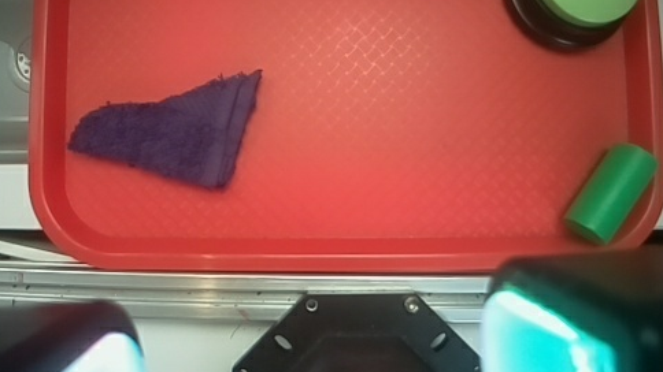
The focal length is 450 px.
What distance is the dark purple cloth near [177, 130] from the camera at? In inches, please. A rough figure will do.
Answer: roughly 11 in
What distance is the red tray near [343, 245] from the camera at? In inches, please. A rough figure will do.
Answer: roughly 11 in
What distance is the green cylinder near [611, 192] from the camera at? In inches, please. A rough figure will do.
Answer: roughly 11 in
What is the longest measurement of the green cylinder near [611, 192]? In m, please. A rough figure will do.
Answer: roughly 0.07 m
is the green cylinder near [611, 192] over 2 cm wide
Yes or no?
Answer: yes
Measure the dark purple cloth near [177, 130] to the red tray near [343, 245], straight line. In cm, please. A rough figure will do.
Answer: roughly 13 cm
